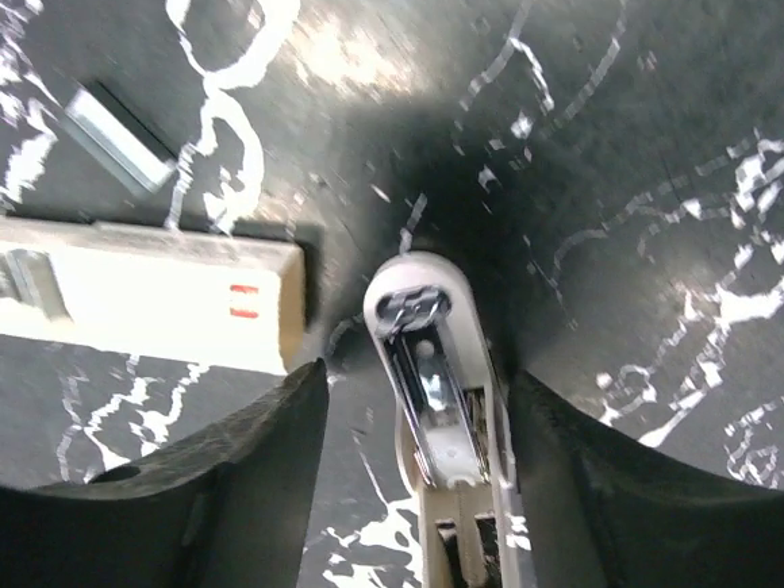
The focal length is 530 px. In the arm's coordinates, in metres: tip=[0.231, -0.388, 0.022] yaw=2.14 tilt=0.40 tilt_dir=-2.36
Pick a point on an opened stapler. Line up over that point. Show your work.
Opened stapler: pixel (430, 326)
Spot straight below the gripper: (416, 383)
Error right in the image ≈ 0.005 m
Error up in the image ≈ 0.024 m
Image right, in the arm's axes = (cos(yaw), sin(yaw)) = (cos(2.14), sin(2.14)) = (-0.539, 0.842)
Image up, in the arm's axes = (-sin(yaw), cos(yaw)) = (-0.842, -0.539)
Move = error right · image right + error up · image up = 0.005 · (-0.539, 0.842) + 0.024 · (-0.842, -0.539) = (-0.023, -0.009) m
Target = tip + move = (0.231, -0.388) + (-0.023, -0.009) = (0.208, -0.397) m
Distance to move = √((-0.023)² + (-0.009)²) = 0.025 m
Lined up before the move (within 0.02 m)? 0.025 ≥ 0.02, so no
